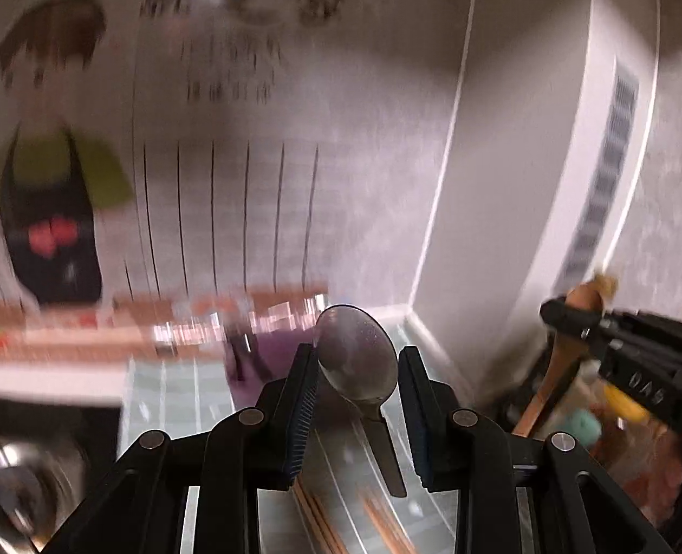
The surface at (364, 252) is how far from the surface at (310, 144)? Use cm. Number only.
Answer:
17.6
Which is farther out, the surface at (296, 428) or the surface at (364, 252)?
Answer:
surface at (364, 252)
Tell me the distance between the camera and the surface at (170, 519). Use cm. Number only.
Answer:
5.7
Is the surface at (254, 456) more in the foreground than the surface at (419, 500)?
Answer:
Yes.
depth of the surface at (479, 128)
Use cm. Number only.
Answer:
36.1
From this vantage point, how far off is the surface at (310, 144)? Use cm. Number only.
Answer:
36.7
